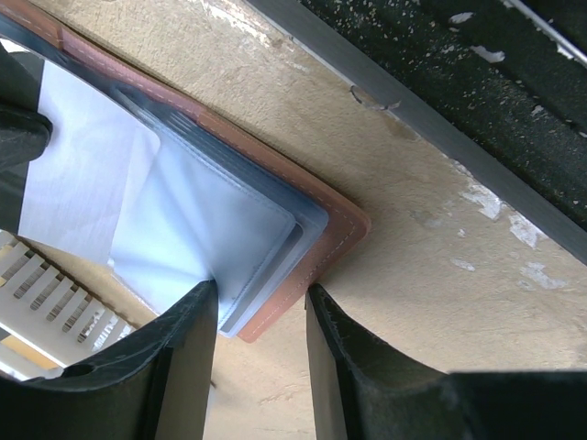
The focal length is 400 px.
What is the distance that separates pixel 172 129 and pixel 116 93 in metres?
0.019

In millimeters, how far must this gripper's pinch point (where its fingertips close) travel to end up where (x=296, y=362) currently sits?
72

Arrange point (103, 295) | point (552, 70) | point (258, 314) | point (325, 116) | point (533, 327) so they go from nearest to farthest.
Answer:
point (552, 70) < point (325, 116) < point (533, 327) < point (258, 314) < point (103, 295)

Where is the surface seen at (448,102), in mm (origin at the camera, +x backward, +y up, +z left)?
(-106, 31, -41)

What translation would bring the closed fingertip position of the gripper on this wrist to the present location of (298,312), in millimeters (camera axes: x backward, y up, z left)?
(-19, -13, -14)

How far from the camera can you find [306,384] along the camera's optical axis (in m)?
0.216

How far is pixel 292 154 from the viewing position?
0.368 ft

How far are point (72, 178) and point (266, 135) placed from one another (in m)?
0.071

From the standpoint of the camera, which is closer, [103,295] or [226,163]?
[226,163]

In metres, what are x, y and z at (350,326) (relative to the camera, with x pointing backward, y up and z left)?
(-0.097, -0.026, -0.014)

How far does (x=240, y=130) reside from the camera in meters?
0.111

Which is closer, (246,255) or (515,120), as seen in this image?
(515,120)

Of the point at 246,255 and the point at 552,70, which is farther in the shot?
the point at 246,255

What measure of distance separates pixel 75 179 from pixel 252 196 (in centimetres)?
6.4

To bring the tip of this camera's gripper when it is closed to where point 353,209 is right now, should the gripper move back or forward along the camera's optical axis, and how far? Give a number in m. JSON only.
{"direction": "back", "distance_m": 0.031}

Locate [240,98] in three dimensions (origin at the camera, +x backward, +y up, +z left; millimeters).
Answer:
(-105, 32, 14)

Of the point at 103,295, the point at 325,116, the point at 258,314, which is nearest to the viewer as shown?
the point at 325,116

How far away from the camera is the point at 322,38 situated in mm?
96

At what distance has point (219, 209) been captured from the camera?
122 mm

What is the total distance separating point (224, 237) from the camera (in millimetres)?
129

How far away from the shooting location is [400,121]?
0.096 m

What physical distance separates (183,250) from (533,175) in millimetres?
113

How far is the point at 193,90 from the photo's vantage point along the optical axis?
10.8 centimetres

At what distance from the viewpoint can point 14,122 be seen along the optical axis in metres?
0.108

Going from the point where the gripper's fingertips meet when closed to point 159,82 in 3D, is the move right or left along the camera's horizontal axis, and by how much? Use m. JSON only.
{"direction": "left", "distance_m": 0.025}

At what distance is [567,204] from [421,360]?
3.26 inches
